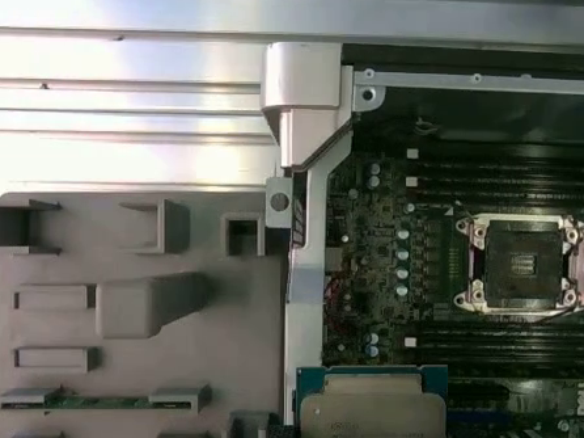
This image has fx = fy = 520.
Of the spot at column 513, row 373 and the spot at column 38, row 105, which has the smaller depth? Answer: spot at column 513, row 373
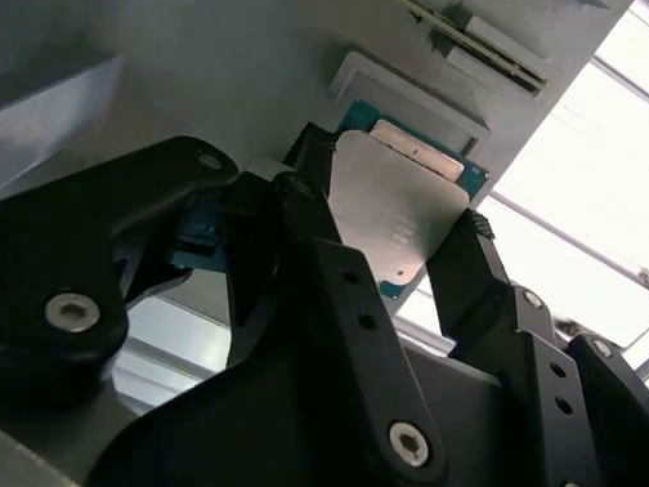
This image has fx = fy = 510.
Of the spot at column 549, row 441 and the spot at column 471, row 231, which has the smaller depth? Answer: spot at column 549, row 441
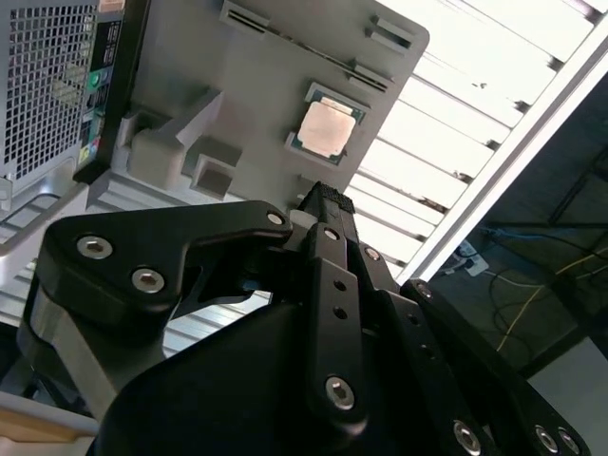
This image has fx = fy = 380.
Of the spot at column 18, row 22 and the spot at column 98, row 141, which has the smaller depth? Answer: spot at column 18, row 22
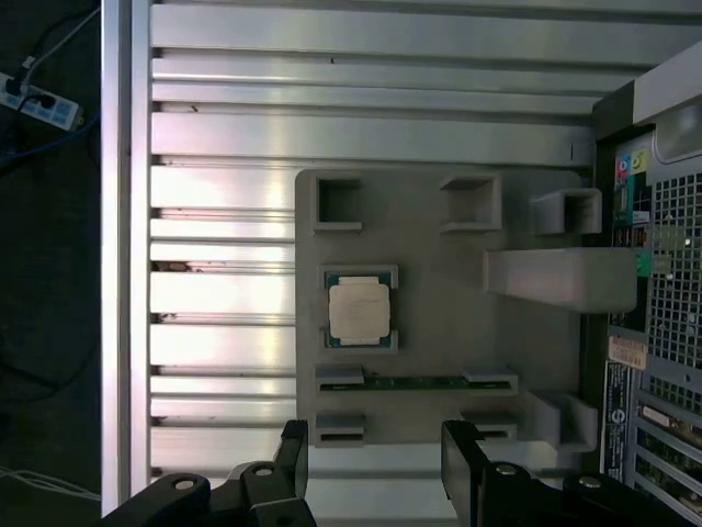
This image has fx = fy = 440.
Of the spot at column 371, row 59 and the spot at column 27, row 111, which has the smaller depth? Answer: spot at column 371, row 59
